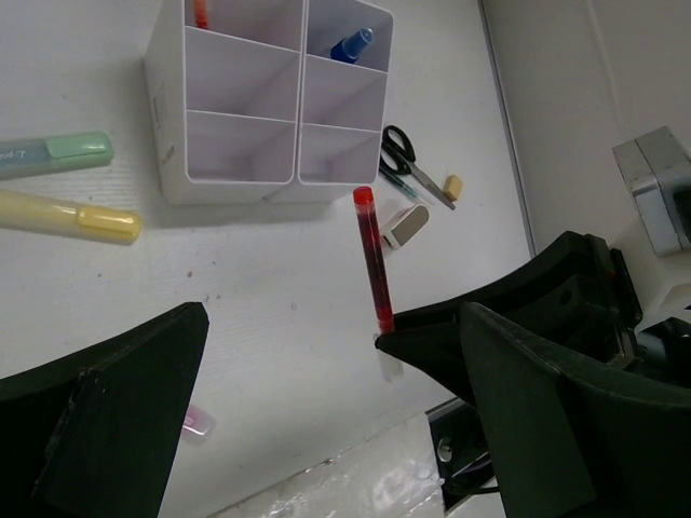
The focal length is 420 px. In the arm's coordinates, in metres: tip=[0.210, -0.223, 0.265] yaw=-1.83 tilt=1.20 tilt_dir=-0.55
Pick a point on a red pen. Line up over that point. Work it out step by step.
Red pen: at (363, 196)
Going straight down, the gripper lands at: (160, 339)
Error right in the image ≈ 0.030 m
Error up in the image ≈ 0.056 m
Image right, in the arm's axes = (cos(yaw), sin(yaw)) = (cos(-1.83), sin(-1.83)) = (-0.256, -0.967)
Image up, in the arm's axes = (-sin(yaw), cos(yaw)) = (0.967, -0.256)
Move = error right × image right + error up × image up = 0.030 × (-0.256, -0.967) + 0.056 × (0.967, -0.256) = (0.046, -0.043) m
Target = tip + move = (0.210, -0.223) + (0.046, -0.043) = (0.256, -0.266) m
Length of the move = √(0.046² + (-0.043)²) = 0.063 m
Already lined up (within 0.02 m)? 0.063 ≥ 0.02, so no
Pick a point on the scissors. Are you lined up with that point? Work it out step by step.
Scissors: at (404, 157)
Going straight down, the gripper lands at: (160, 339)
Error right in the image ≈ 0.280 m
Error up in the image ≈ 0.243 m
Image right, in the arm's axes = (cos(yaw), sin(yaw)) = (cos(-1.83), sin(-1.83)) = (-0.256, -0.967)
Image up, in the arm's axes = (-sin(yaw), cos(yaw)) = (0.967, -0.256)
Move = error right × image right + error up × image up = 0.280 × (-0.256, -0.967) + 0.243 × (0.967, -0.256) = (0.163, -0.333) m
Target = tip + move = (0.210, -0.223) + (0.163, -0.333) = (0.373, -0.556) m
Length of the move = √(0.163² + (-0.333)²) = 0.371 m
Lined up (within 0.02 m)? 0.371 ≥ 0.02, so no
